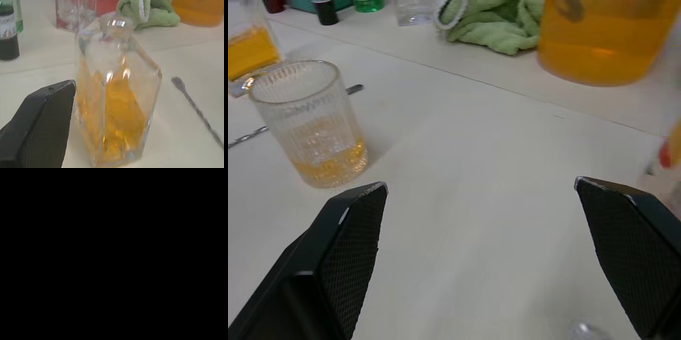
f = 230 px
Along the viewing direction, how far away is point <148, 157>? 249 mm
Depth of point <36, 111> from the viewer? 71 mm
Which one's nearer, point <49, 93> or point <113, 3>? point <49, 93>
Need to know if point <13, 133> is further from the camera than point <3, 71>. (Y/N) N
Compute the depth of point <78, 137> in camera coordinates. 262 mm
